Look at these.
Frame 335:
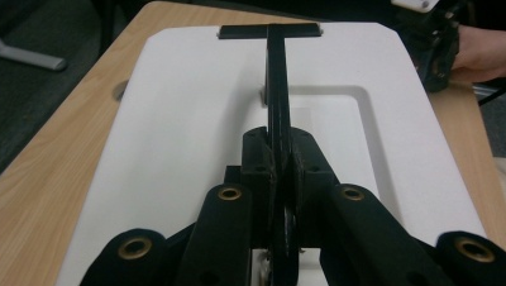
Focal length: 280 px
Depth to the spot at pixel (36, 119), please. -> Roughly 47.1 inches.
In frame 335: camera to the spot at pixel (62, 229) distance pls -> Roughly 11.9 inches.
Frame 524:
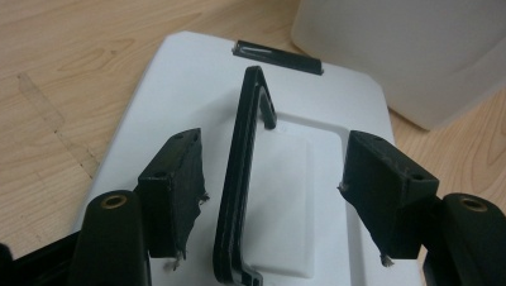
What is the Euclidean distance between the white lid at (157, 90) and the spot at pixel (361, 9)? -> Roughly 5.9 inches.
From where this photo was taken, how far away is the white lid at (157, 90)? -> Roughly 6.9 inches.
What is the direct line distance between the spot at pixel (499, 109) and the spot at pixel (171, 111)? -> Roughly 12.6 inches.
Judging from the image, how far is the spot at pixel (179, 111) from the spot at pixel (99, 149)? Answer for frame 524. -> Roughly 2.2 inches.
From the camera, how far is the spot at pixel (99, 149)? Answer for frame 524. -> Roughly 6.8 inches.
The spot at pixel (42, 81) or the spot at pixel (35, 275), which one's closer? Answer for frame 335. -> The spot at pixel (35, 275).
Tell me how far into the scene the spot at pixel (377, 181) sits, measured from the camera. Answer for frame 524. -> Roughly 3.3 inches.
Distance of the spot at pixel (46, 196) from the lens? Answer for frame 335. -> Roughly 12.8 inches.
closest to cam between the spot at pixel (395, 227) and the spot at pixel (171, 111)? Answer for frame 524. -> The spot at pixel (395, 227).
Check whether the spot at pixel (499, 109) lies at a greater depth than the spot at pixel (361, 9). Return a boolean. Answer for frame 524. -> True
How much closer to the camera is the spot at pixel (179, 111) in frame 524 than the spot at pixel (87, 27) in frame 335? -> 55.6 inches.
